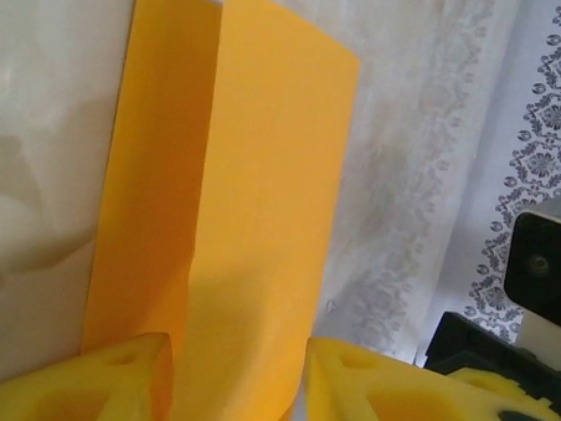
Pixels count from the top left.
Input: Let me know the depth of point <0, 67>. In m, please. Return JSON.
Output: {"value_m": 0.055}
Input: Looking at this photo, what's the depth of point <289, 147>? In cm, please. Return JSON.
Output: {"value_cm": 11.9}
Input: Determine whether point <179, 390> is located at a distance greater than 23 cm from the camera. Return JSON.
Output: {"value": false}
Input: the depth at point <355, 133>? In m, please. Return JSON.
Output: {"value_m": 0.180}
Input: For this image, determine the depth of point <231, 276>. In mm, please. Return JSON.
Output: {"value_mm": 107}
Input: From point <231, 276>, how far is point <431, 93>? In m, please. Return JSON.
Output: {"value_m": 0.209}
